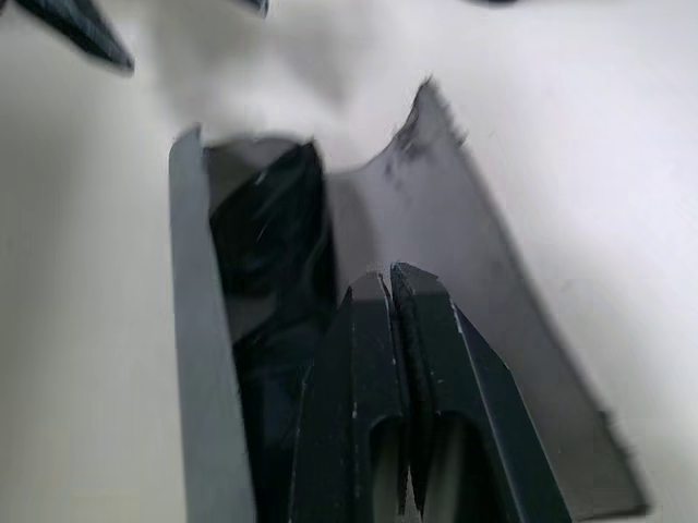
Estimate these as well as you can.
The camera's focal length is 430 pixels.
- For my depth test, please say which of the surface at (202, 258) and the surface at (233, 485) is the farther object.
- the surface at (202, 258)
- For my depth test, please say which of the surface at (241, 72) and the surface at (312, 372) is the farther object.
- the surface at (241, 72)
- For my depth test, please say which of the surface at (154, 102) and the surface at (421, 381) is the farther object.
- the surface at (154, 102)
- Is the surface at (315, 382) more distant from the camera than 11 centimeters? Reply YES or NO.
- NO
